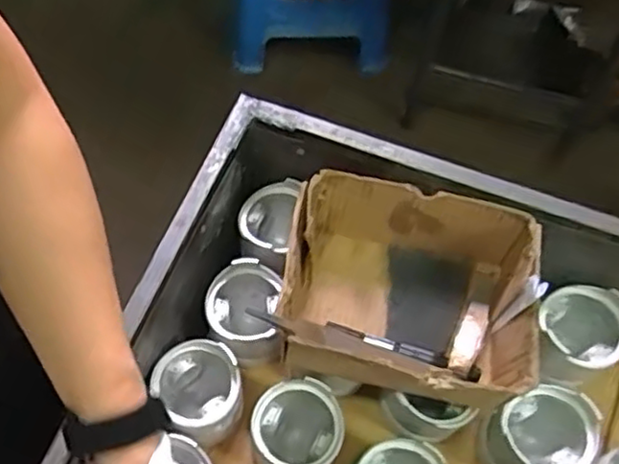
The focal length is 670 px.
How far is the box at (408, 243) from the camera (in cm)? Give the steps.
Opposite edges: (282, 279), (538, 330)
True span: about 23.8 cm
Span in the image = sqrt((538 - 282)^2 + (330 - 279)^2) = 261 px
Depth = focal length * true span / span in the image = 670 * 23.8 / 261 = 61.1 cm
